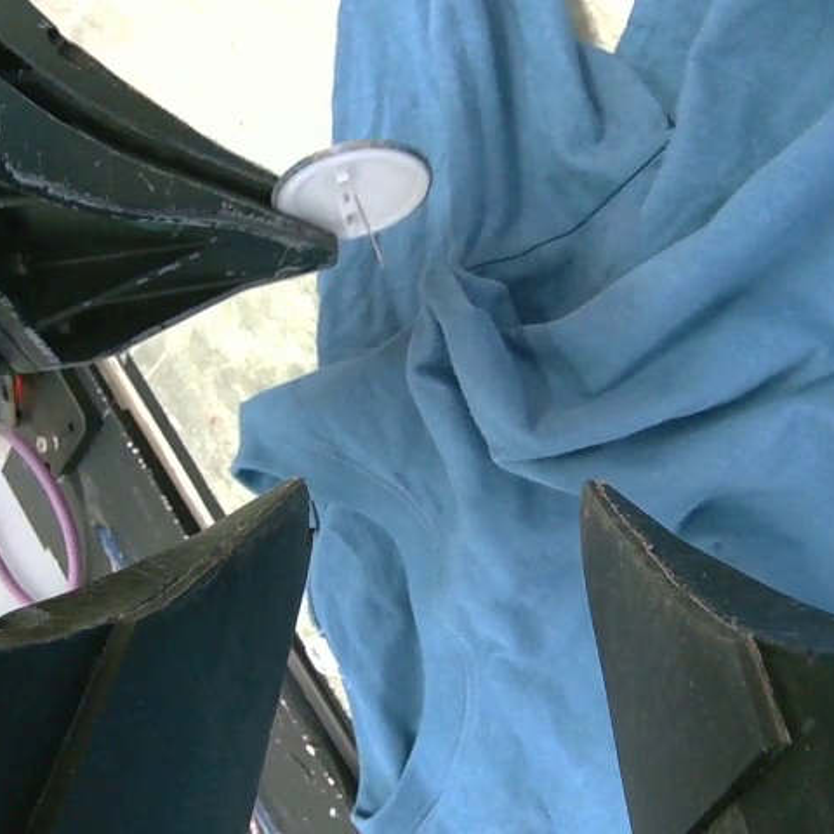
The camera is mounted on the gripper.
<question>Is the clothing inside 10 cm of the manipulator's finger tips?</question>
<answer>Yes</answer>
